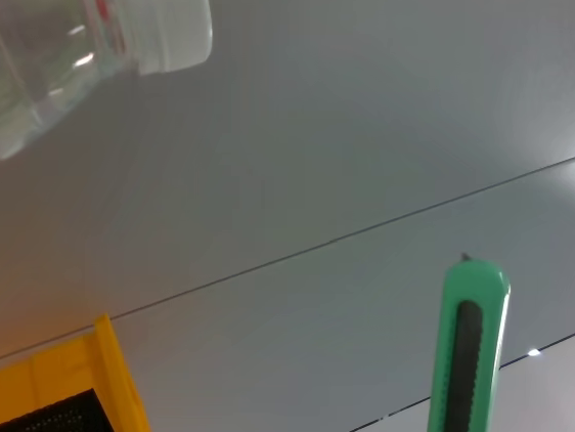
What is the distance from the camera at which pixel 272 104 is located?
18.07 inches

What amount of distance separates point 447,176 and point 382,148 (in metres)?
0.097

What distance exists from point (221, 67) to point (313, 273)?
257 mm

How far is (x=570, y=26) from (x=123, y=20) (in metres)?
0.500

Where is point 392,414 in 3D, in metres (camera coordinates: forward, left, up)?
(0.903, -0.152, -0.287)

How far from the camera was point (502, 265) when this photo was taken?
2.491ft

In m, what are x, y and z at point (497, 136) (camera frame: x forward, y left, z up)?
(0.591, -0.197, 0.074)

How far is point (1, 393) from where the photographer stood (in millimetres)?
441

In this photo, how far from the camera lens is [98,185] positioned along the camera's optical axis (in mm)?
443

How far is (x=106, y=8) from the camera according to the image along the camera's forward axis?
13.0 centimetres

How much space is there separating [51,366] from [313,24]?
1.004ft

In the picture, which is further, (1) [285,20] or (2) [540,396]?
(2) [540,396]

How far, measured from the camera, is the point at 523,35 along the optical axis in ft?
1.698

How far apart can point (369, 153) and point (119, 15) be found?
1.370ft

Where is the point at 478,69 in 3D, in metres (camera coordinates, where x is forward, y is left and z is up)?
(0.522, -0.157, 0.121)

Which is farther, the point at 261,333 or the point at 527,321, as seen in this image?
the point at 527,321

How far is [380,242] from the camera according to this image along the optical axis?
2.046 feet

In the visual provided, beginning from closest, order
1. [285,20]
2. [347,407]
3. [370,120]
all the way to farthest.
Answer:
[285,20]
[370,120]
[347,407]

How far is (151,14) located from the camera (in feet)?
0.427

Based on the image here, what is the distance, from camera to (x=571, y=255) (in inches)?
32.04

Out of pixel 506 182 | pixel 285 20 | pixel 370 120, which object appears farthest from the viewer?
pixel 506 182

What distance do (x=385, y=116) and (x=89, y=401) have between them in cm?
31.8

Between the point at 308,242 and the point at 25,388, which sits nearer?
the point at 25,388
